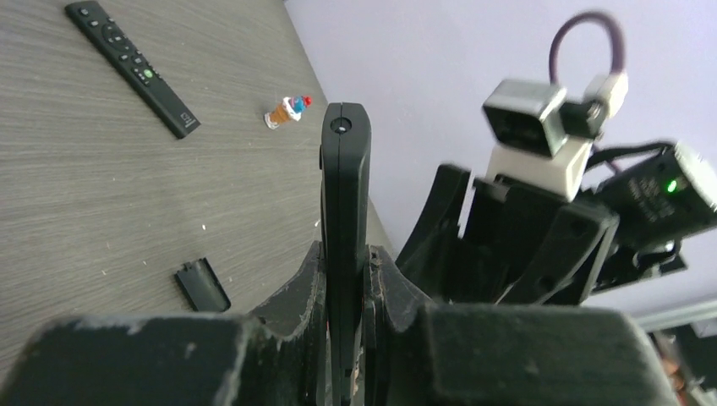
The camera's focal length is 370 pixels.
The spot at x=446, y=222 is 24.6 centimetres above the table.
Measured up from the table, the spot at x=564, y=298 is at 29.3 centimetres.
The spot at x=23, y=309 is 0.0 centimetres above the table.
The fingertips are 22.6 centimetres off the table.
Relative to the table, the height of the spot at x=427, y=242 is 23.1 centimetres.
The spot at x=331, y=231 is 24.3 centimetres above the table.
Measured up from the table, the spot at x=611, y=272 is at 33.6 centimetres.
